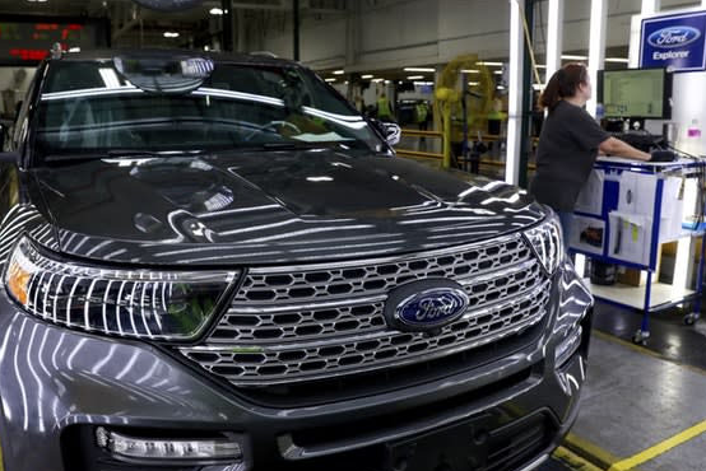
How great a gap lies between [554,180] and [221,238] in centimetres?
293

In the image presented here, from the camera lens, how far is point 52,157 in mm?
2192

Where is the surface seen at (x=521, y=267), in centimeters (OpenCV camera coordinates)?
(44, 8, 169)

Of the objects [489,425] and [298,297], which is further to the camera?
[489,425]

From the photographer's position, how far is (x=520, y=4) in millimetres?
4979

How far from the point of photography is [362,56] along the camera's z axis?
781 inches

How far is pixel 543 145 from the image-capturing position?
4.00 m

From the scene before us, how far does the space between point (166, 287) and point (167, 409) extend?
0.25 m

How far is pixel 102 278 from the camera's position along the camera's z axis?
52.9 inches

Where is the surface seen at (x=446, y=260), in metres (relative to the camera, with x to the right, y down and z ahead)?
(0.22, 0.06, 1.51)

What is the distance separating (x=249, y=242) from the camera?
1.38m

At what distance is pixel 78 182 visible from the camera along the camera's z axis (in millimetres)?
1912

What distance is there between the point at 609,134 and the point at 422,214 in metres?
2.72

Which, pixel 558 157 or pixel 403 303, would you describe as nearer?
pixel 403 303

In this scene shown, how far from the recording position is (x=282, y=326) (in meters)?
1.34

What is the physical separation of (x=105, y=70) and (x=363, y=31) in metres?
17.9

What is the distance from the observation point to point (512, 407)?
1.64 meters

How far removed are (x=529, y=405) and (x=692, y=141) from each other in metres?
3.35

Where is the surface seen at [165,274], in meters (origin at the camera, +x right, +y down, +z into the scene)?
(-0.39, 0.08, 1.33)

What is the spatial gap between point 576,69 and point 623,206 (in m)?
0.88

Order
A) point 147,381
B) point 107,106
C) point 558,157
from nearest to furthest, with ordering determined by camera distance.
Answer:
point 147,381 < point 107,106 < point 558,157

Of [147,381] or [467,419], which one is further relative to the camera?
[467,419]

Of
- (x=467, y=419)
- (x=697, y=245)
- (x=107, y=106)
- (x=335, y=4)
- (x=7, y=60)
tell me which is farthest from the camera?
(x=335, y=4)
